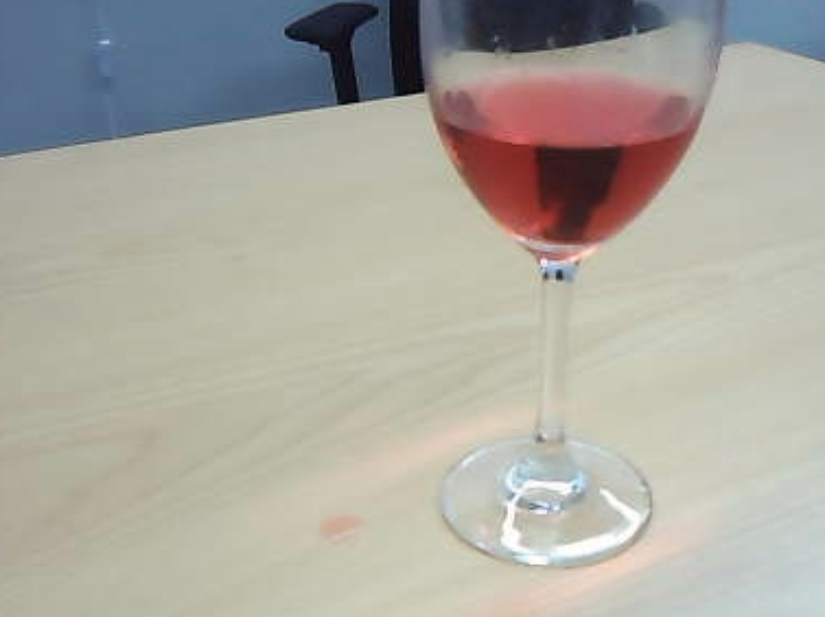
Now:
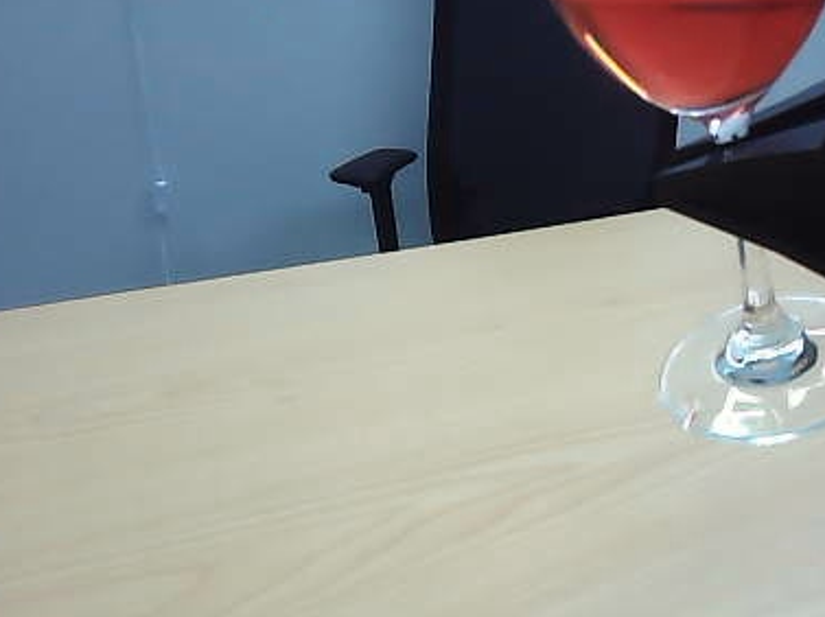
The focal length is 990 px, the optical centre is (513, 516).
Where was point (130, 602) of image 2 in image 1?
[70, 471]
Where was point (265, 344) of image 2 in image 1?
[213, 201]
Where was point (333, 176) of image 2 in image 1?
[289, 32]
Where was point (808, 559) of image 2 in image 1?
[788, 421]
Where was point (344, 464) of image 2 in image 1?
[299, 327]
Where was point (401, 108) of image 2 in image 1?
out of view
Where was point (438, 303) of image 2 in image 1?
[400, 158]
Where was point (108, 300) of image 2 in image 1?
[42, 156]
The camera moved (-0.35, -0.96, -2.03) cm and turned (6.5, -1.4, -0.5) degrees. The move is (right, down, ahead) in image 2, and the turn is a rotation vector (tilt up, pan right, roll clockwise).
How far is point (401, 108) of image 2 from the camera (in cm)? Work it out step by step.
Match in image 1: out of view, so can't triangulate
Depth ≈ 195.2 cm
